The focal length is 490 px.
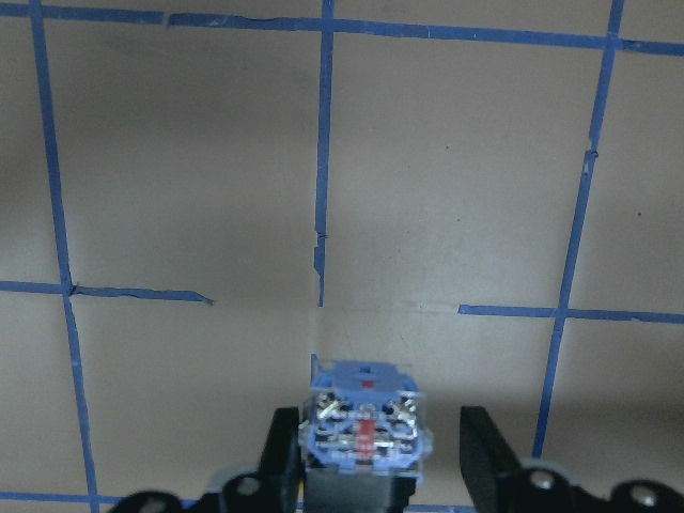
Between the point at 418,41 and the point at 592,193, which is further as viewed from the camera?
the point at 592,193

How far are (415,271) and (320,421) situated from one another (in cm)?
34.1

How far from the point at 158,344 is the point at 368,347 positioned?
0.680ft

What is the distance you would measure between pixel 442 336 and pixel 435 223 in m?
0.115

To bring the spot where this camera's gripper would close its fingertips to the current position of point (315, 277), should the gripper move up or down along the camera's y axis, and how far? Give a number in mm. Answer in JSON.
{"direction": "up", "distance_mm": 37}

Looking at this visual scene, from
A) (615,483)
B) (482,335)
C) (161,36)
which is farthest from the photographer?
(615,483)

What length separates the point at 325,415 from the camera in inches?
5.50

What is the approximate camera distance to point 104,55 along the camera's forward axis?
41.2 centimetres

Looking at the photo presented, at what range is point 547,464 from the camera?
1.759 feet

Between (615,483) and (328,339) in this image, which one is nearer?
(328,339)

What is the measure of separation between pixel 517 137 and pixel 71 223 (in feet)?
1.352

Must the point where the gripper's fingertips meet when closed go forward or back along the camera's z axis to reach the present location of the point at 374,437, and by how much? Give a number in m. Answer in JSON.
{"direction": "back", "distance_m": 0.022}

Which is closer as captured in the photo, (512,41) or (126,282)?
(512,41)

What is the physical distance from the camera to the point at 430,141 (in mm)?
437

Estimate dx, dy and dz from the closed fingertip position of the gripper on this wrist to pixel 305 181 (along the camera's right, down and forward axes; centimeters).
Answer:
(-4.9, -12.5, 28.5)

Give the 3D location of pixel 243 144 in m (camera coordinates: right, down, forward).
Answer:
(-0.092, -0.096, 0.435)

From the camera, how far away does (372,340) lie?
490 millimetres

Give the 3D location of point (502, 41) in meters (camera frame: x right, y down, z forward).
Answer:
(0.130, -0.178, 0.414)

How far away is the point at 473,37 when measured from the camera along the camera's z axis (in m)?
0.413

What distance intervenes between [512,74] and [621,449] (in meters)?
0.413

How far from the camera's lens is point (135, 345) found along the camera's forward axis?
19.22 inches

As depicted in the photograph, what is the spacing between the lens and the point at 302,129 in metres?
0.432

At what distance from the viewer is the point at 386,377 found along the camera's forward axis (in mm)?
156

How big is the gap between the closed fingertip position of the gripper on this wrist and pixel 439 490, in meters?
0.442

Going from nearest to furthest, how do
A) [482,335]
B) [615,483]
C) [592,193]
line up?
[592,193], [482,335], [615,483]

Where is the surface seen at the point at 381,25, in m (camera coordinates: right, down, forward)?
(0.028, -0.189, 0.409)

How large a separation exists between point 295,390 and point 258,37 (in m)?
0.334
